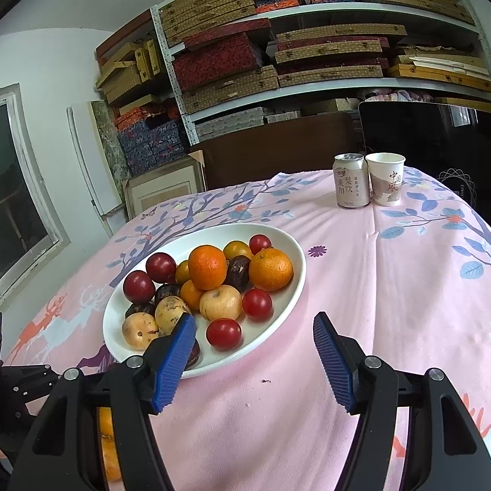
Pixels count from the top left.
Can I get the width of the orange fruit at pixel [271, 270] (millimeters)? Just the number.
46
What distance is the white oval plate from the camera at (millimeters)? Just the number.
362
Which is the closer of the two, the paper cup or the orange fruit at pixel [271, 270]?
orange fruit
